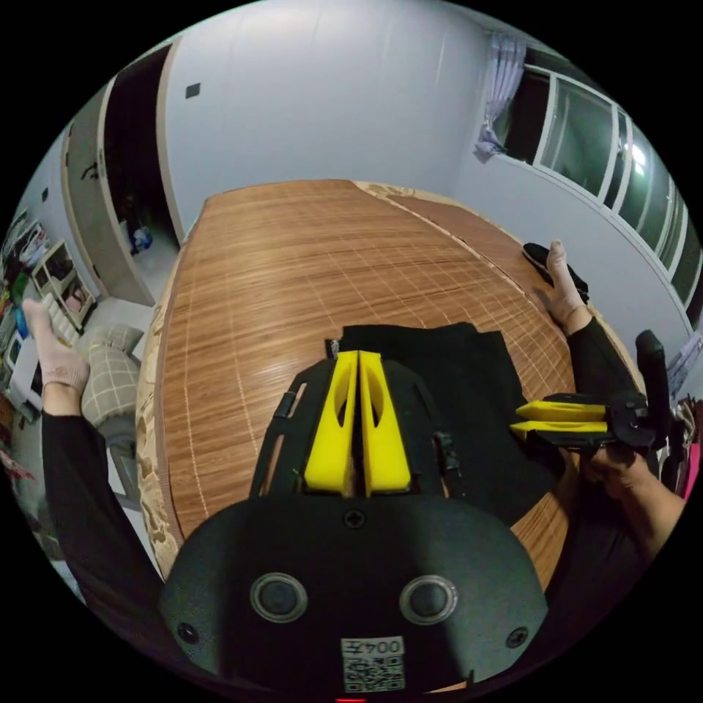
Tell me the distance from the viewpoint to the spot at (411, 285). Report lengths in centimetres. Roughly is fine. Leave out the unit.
49
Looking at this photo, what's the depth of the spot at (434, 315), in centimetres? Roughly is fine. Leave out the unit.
43
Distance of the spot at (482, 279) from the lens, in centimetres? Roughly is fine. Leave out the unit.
59
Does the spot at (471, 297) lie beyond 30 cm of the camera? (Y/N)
Y
